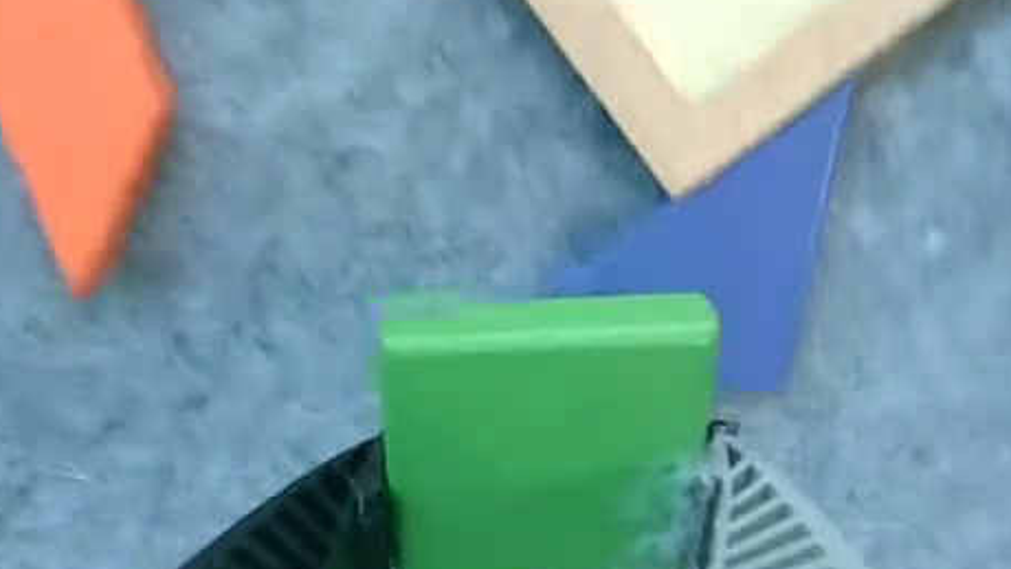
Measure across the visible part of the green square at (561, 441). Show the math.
Real size ≈ 3.8 cm
Opposite edges: (386, 444), (709, 439)
Apparent size = √((709 − 386)² + (444 − 439)²) = 323 px
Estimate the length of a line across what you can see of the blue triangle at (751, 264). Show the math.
Real size ≈ 2.8 cm
Opposite edges: (701, 187), (799, 336)
Apparent size = √((799 − 701)² + (336 − 187)²) = 178 px
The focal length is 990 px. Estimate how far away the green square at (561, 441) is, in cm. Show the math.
Depth = focal length × real size / apparent size = 990 × 3.8 / 323 = 11.6 cm
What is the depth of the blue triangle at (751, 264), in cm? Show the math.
Depth = focal length × real size / apparent size = 990 × 2.8 / 178 = 15.6 cm
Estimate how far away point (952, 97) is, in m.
0.151
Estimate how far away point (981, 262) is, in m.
0.156
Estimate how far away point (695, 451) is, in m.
0.118
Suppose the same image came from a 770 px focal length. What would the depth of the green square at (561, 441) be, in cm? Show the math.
Depth = focal length × real size / apparent size = 770 × 3.8 / 323 = 9.1 cm
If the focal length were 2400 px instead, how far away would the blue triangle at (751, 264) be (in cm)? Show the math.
Depth = focal length × real size / apparent size = 2400 × 2.8 / 178 = 37.8 cm
